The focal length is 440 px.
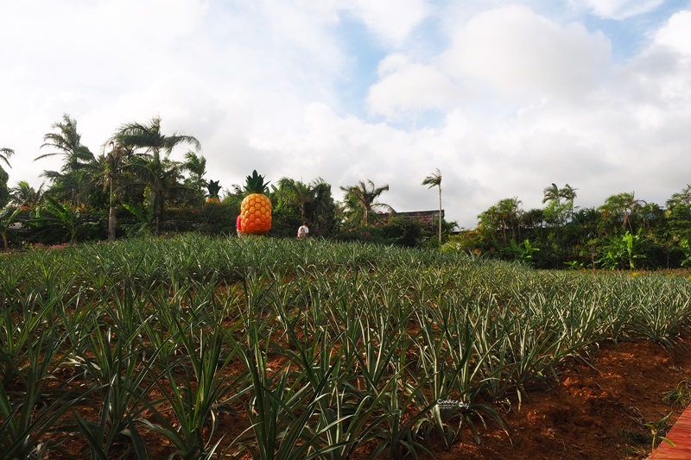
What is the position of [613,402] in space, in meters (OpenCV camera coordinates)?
(1.73, 1.12, 2.85)

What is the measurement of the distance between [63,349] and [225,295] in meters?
1.33

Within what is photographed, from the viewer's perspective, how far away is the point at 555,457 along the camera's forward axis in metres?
2.14

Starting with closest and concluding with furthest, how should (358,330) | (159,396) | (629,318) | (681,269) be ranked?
(159,396)
(358,330)
(629,318)
(681,269)

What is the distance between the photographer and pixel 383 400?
2.18 metres

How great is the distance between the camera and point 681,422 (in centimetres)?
270

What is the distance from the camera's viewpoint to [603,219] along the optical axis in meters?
20.0

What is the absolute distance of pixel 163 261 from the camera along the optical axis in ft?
17.6

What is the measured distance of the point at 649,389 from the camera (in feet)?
10.9

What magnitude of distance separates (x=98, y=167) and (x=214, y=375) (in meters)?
29.5

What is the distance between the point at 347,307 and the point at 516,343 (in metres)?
1.26

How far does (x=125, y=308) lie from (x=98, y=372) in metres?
0.50

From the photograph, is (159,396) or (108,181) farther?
(108,181)

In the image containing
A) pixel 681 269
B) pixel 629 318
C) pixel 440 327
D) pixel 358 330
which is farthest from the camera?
pixel 681 269

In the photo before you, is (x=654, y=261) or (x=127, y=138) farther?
(x=127, y=138)

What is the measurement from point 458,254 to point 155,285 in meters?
7.73

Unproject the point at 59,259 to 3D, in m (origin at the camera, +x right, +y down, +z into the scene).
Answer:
(-4.19, 0.43, 6.46)

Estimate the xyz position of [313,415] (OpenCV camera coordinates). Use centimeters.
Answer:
(-15, 89, 212)

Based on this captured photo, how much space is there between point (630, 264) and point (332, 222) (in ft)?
45.9

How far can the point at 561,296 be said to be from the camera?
17.8ft

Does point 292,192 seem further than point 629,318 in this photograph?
Yes

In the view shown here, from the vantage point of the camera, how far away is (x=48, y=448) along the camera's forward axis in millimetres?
1732

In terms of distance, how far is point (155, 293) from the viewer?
14.4 feet
